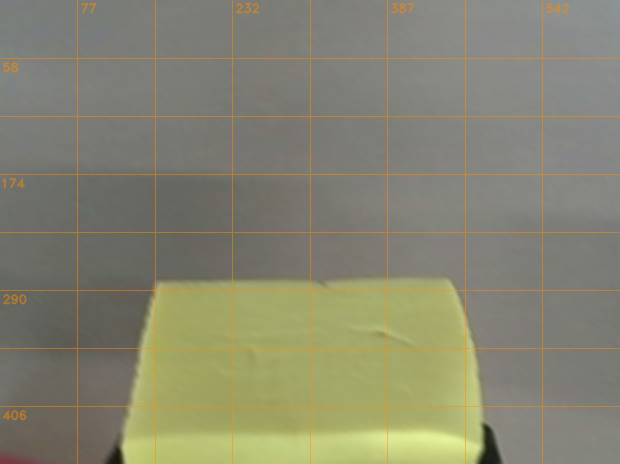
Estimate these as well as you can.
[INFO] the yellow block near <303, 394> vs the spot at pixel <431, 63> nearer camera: yellow block near <303, 394>
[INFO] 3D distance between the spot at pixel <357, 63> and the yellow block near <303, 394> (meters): 0.184
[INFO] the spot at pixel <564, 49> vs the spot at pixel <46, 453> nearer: spot at pixel <564, 49>
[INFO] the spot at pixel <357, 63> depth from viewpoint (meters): 0.304
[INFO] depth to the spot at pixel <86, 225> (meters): 0.332
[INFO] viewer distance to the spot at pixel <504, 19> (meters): 0.294
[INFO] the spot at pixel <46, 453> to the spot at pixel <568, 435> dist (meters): 0.199
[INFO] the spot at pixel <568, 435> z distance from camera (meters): 0.332
